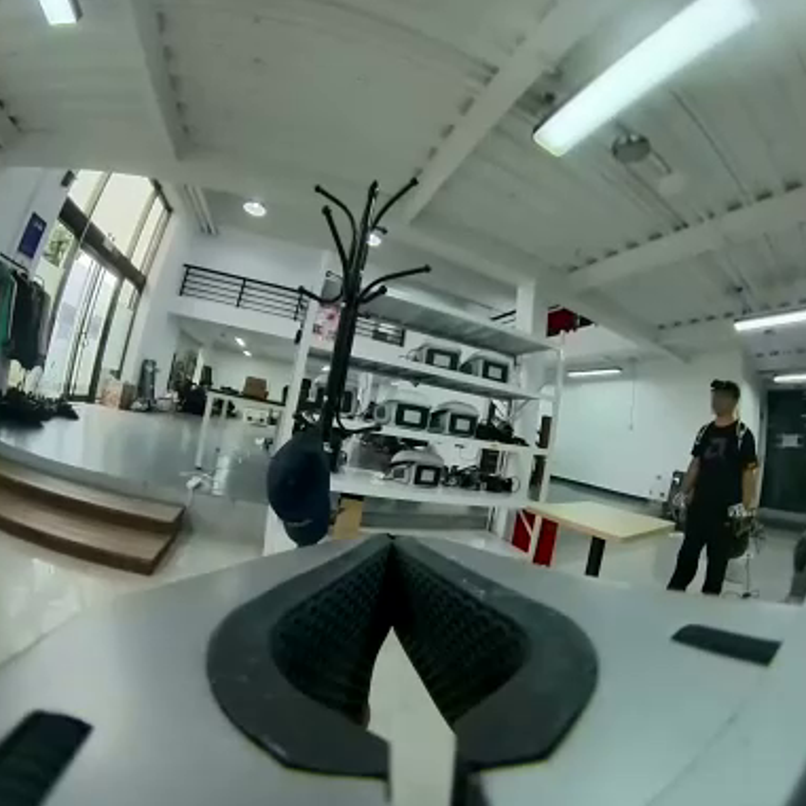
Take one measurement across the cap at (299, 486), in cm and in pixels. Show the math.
Real size ~ 12.7 cm
Opposite edges: (267, 489), (328, 485)
Size in the image = sqrt((328 - 267)**2 + (489 - 485)**2) = 61 px
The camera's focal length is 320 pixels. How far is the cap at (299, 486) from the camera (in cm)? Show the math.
Distance = focal length * real size / size in the image = 320 * 12.7 / 61 = 66.6 cm
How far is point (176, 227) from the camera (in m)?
5.384
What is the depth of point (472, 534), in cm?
255.3
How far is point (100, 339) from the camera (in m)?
4.353
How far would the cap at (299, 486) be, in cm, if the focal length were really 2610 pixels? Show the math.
Distance = focal length * real size / size in the image = 2610 * 12.7 / 61 = 543.4 cm
